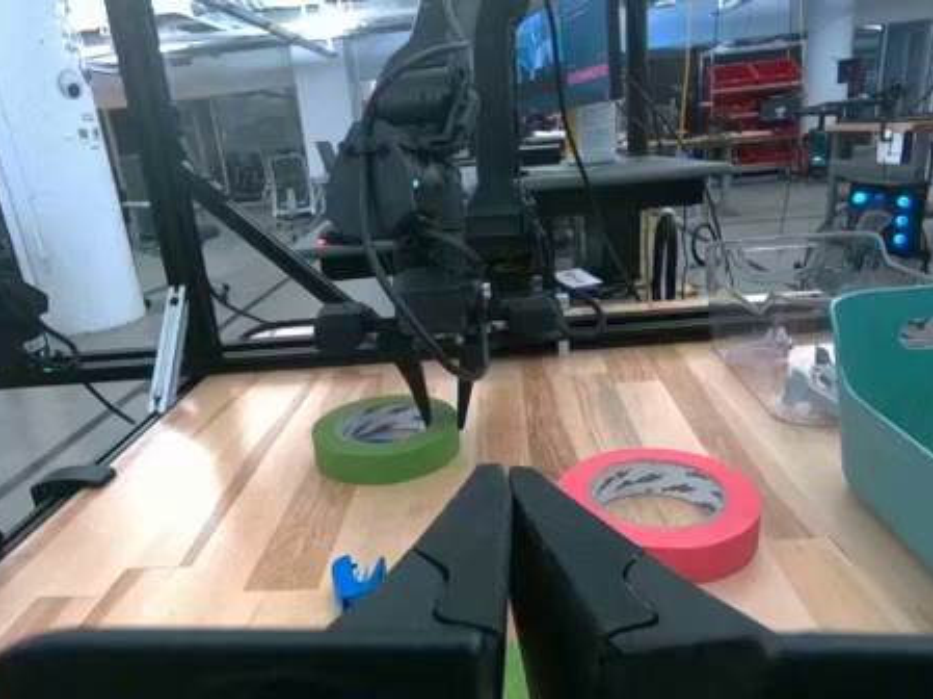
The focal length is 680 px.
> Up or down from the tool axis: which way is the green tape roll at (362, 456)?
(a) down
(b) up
a
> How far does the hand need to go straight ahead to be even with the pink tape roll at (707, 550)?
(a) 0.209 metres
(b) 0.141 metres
a
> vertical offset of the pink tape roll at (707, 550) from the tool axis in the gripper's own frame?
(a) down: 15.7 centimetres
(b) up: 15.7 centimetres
a
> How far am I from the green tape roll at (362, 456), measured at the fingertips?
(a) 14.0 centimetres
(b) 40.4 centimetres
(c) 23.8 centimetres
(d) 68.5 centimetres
b
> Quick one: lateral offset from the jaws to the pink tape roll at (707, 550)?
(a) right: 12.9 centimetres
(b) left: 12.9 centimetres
a
